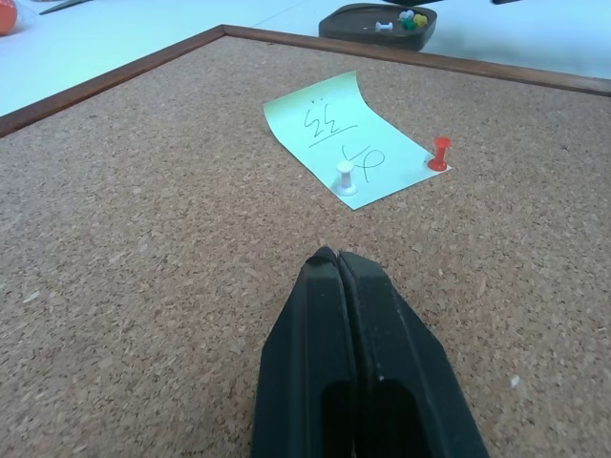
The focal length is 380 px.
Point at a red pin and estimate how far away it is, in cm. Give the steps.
Position in the image: (439, 153)
Edge pixels: (436, 171), (442, 136)
Size in the image = sqrt((442 - 436)^2 + (171 - 136)^2) = 36 px
Physical size: about 1.4 cm
Depth = focal length * physical size / size in the image = 380 * 1.4 / 36 = 14.8 cm
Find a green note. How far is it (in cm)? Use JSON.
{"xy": [349, 138], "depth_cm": 17.2}
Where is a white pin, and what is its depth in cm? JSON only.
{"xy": [346, 177], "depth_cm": 14.3}
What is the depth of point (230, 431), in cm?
8.3
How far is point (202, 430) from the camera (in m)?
0.08
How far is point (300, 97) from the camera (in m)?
0.17
